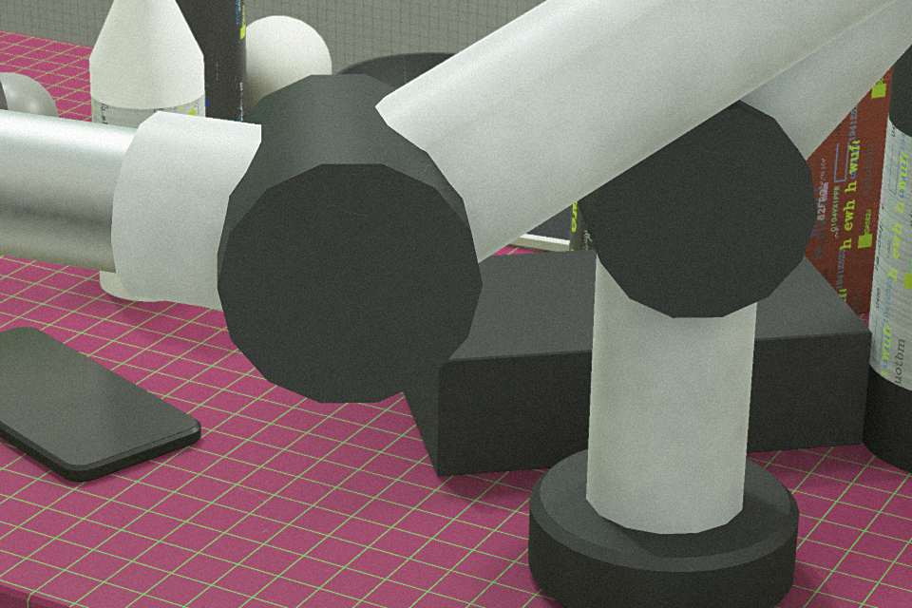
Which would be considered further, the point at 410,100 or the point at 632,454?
the point at 632,454

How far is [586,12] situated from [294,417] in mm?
366

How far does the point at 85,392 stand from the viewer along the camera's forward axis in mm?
1105

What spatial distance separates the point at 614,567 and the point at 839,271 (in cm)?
34.2

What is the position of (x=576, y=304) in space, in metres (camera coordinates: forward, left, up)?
(1.086, -0.055, 0.000)

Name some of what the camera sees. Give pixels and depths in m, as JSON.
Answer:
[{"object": "phone", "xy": [81, 410], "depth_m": 1.088}]

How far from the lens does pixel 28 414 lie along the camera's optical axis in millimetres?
1083

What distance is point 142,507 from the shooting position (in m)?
1.02

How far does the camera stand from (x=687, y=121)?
31.87 inches

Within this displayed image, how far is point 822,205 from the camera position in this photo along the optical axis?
1.19 meters

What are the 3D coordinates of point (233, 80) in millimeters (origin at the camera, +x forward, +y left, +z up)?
(1414, 134, 134)

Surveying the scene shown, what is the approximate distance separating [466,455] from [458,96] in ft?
1.00

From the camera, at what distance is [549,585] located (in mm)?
947

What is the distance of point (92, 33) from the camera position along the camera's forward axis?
1962 millimetres

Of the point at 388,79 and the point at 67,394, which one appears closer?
the point at 67,394

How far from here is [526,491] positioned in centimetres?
103.9

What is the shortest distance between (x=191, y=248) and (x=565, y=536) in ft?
0.78

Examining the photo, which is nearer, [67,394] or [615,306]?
[615,306]
